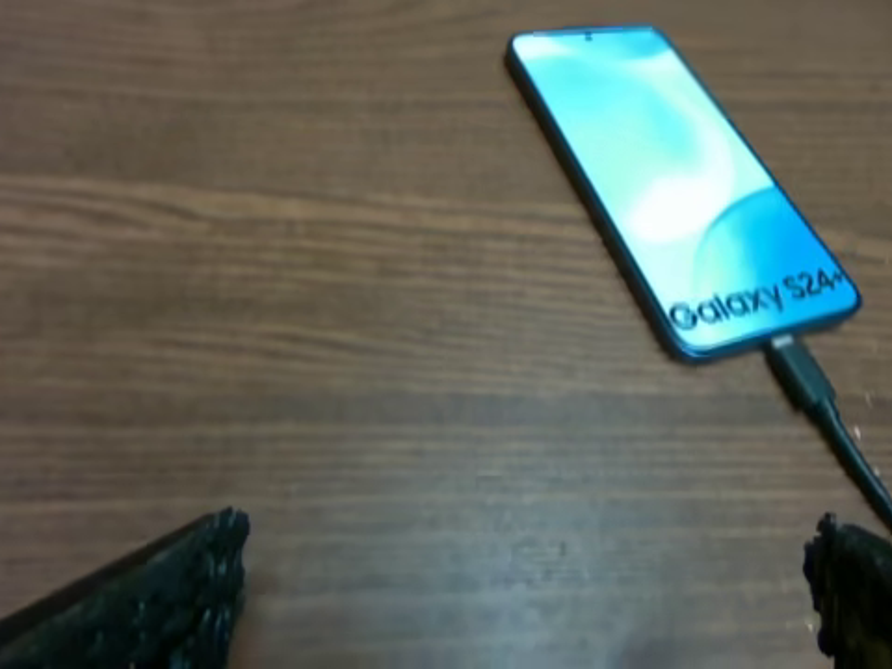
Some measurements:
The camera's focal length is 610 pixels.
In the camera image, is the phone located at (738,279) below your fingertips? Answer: No.
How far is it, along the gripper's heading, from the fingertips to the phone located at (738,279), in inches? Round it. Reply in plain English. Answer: In the gripper's forward direction, the gap from the tips to the phone located at (738,279) measures 4 inches.
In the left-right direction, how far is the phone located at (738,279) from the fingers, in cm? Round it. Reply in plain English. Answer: Relative to the jaws, the side-to-side position of the phone located at (738,279) is 7 centimetres right.
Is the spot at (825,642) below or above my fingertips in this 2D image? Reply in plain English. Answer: In the 2D image, the spot at (825,642) is below the fingertips.
